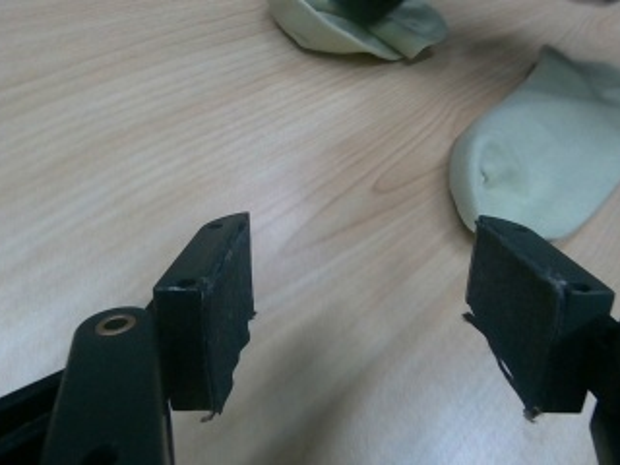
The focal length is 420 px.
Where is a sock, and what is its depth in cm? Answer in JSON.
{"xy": [547, 152], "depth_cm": 20.4}
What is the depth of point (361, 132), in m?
0.19
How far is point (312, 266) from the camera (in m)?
0.15
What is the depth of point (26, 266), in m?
0.13
